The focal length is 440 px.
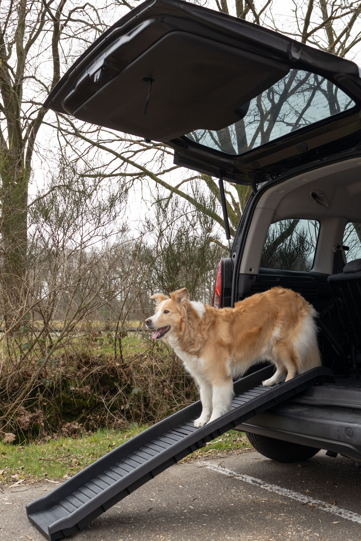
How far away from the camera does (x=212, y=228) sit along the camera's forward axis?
812 centimetres

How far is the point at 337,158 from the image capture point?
373 centimetres

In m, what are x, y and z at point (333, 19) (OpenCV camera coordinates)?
(3.63, -5.97, 10.57)

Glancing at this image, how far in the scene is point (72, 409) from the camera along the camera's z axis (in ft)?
23.4

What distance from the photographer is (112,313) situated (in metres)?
7.52

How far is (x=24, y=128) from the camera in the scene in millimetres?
10407

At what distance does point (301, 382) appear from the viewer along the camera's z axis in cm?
360

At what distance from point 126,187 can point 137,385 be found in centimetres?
347

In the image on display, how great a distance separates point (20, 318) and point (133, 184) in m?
4.24

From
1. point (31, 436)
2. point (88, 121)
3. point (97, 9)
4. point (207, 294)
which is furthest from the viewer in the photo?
point (97, 9)

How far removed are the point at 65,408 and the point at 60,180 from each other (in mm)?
3709

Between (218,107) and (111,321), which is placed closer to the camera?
(218,107)

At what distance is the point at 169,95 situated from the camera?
3099mm

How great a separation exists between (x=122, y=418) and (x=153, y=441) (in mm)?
3839

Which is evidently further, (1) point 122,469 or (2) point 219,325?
(2) point 219,325

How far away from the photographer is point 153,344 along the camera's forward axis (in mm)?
7581

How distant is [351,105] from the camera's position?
10.3 ft

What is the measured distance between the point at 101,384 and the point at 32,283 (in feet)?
6.90

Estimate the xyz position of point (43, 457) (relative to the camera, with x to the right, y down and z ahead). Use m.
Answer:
(-1.55, 2.12, 5.00)

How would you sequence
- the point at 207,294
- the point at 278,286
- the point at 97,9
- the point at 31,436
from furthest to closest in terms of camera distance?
the point at 97,9, the point at 207,294, the point at 31,436, the point at 278,286

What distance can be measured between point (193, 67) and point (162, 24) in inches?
16.6

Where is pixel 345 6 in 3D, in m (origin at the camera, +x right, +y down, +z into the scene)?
(3.43, -5.50, 9.28)
